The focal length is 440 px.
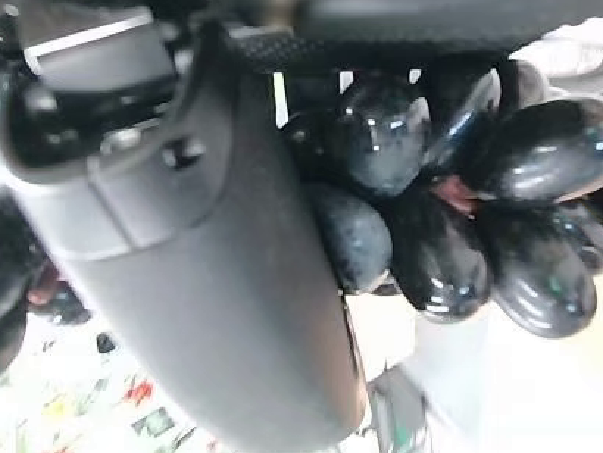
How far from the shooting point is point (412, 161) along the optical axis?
8.3 cm

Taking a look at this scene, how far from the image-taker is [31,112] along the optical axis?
6.3 cm

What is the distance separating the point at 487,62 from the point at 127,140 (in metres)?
0.064

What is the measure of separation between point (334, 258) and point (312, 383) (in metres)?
0.024

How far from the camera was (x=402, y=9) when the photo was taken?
59 mm

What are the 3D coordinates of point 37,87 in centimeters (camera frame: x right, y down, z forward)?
(-3.7, -2.0, 6.4)

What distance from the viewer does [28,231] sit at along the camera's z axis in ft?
0.318

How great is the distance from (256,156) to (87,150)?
0.076ft

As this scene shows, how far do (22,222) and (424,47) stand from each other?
8.7 cm

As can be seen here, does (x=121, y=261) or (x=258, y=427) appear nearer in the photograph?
(x=121, y=261)

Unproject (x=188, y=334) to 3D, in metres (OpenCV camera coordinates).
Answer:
(-0.017, 0.016, 0.070)

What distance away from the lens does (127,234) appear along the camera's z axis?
0.194 feet

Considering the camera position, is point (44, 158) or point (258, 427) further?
point (258, 427)

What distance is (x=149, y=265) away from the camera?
6.3 centimetres

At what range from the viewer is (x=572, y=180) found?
80 mm

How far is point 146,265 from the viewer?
0.063 m

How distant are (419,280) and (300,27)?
2.15 inches

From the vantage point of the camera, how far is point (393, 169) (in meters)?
0.084

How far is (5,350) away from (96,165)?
0.218ft

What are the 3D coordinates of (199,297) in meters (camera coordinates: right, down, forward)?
(-0.015, 0.010, 0.068)

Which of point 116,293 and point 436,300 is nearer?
point 116,293
